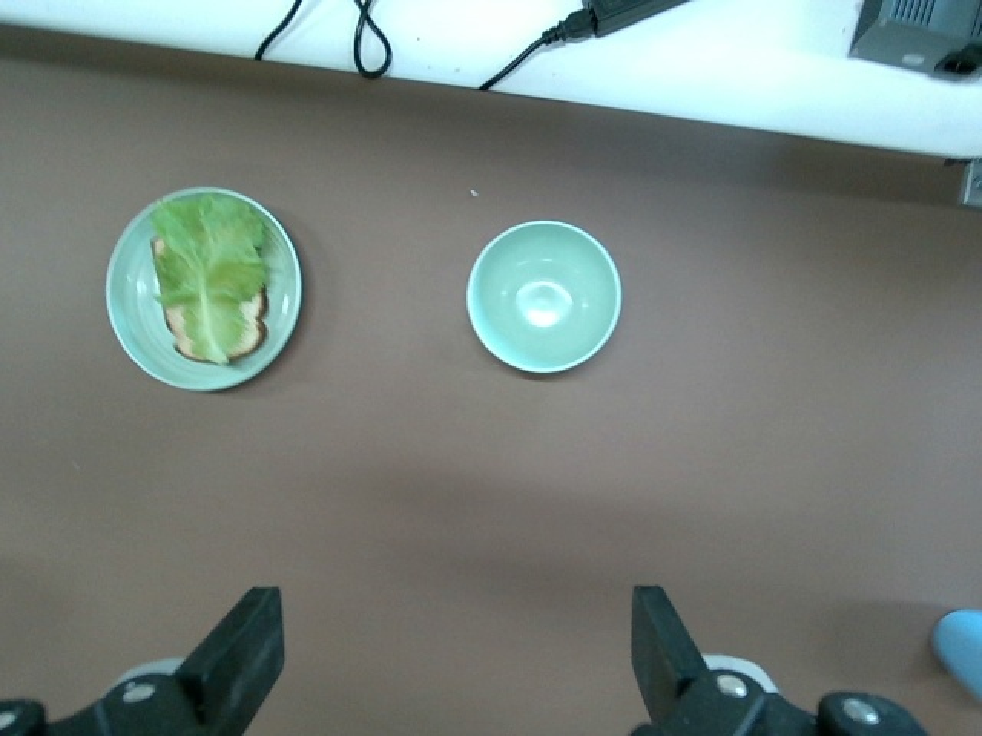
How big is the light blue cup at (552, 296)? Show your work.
Physical span ≈ 13.7 cm
Opposite edges: (467, 296), (620, 296)
Apparent span = 620 − 467 = 153 px
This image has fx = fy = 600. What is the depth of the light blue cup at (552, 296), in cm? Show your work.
Depth = focal length × physical span ÷ apparent span = 600 × 13.7 ÷ 153 = 53.7 cm
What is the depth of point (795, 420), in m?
0.558
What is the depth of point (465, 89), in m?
0.594
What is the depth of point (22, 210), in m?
0.625
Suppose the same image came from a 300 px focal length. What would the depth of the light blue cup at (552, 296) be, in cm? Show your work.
Depth = focal length × physical span ÷ apparent span = 300 × 13.7 ÷ 153 = 26.9 cm
